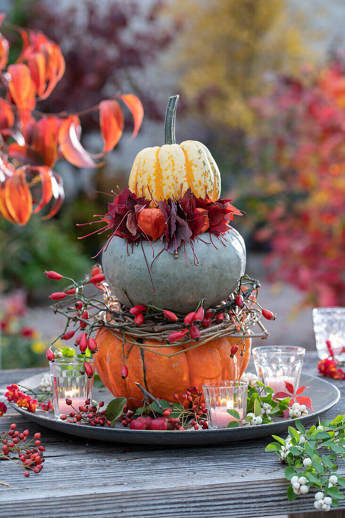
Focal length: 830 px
> teleop here, will the glass tealight holder at <69, 384> fit between the pads at 12 cm open?
Yes
> how wide would u say the white and orange striped pumpkin at <174, 166> is
11.4 cm
> Roughly how long would you say the rose hip wreath at <154, 319> is?
28.9 cm
> Compute the real length of the grey metal tray.
37.5 cm
